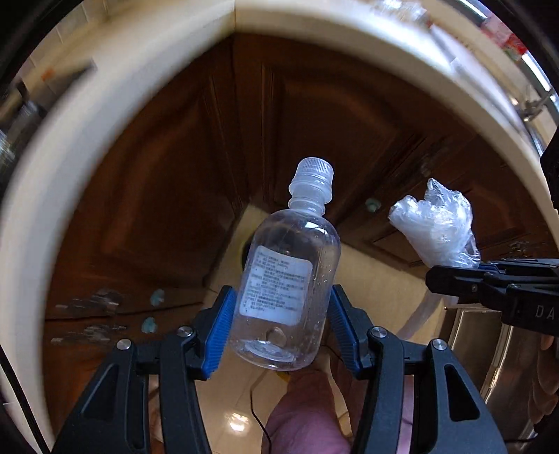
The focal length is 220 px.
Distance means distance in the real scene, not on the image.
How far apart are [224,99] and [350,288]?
2.552 ft

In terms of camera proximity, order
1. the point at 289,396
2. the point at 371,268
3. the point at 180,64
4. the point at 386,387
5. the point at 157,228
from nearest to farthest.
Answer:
the point at 386,387 < the point at 180,64 < the point at 157,228 < the point at 289,396 < the point at 371,268

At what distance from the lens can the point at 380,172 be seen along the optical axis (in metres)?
0.350

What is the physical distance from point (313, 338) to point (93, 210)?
0.711ft

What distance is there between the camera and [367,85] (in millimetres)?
206

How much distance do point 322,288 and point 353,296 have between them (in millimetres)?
781

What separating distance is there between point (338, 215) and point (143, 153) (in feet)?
1.697

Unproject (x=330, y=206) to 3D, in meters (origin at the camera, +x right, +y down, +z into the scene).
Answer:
(0.143, -0.080, 0.574)

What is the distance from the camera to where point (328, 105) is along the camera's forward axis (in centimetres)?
27.1

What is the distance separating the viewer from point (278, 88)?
0.277 meters

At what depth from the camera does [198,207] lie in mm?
410

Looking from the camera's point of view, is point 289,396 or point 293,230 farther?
point 289,396

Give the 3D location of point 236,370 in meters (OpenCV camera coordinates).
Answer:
(-0.162, 0.527, 0.717)

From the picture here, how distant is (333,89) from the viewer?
240mm

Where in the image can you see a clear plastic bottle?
(287,276)

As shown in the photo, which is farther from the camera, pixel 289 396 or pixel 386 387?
pixel 289 396

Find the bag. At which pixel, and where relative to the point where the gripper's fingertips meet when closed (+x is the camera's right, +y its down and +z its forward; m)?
(433, 224), offset (0.102, -0.043, -0.016)

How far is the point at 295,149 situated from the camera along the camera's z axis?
1.354 feet

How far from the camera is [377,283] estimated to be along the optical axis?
32.50 inches
